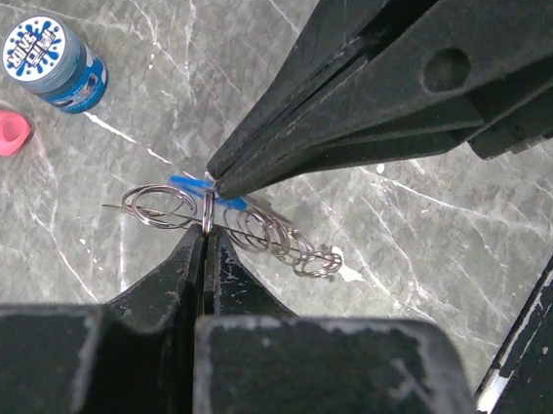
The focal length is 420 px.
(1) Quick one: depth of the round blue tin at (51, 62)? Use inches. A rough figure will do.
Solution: ~13 in.
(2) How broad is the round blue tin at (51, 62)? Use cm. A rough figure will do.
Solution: ~6 cm.
